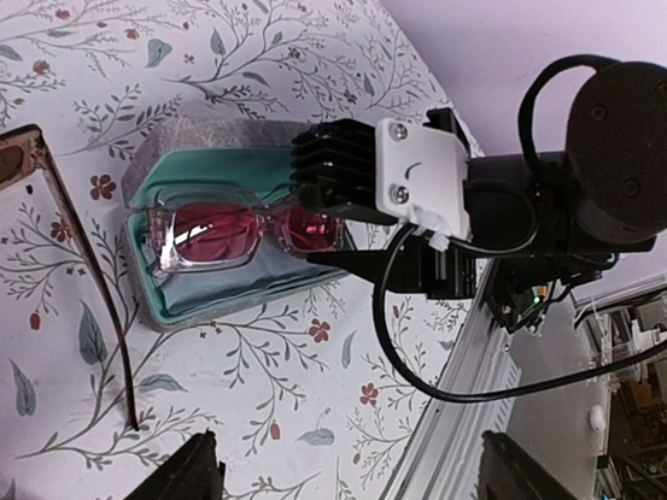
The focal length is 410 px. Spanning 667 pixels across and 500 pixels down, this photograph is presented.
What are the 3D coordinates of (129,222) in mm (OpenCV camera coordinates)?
(-107, -14, 197)

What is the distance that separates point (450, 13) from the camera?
56.4 centimetres

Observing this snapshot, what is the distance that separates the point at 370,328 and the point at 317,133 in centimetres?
20.2

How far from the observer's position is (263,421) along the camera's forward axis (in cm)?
22.7

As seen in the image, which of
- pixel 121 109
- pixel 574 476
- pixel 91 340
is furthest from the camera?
pixel 574 476

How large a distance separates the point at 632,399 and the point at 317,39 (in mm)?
4833

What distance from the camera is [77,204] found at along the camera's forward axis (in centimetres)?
19.4

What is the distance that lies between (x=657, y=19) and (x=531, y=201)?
53.8 centimetres

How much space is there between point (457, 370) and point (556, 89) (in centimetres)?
47.0

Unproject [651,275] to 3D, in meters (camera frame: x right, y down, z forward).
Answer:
(0.591, 0.048, 0.606)

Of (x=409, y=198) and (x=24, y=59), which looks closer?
(x=409, y=198)

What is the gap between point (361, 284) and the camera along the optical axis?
32.3 cm

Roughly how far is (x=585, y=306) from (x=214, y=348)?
2.444 feet

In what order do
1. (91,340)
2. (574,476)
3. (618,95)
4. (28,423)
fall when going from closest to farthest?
(618,95), (28,423), (91,340), (574,476)

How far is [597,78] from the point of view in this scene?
11.1 centimetres

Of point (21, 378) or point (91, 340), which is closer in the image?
point (21, 378)

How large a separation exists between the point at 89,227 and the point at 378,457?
0.801ft

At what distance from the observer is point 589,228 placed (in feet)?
0.47

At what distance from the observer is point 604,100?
0.362 ft

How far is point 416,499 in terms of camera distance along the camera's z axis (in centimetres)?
28.2

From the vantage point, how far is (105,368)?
0.18 meters

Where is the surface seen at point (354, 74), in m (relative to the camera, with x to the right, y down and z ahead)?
(0.022, -0.196, 0.430)

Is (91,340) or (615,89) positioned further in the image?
(91,340)
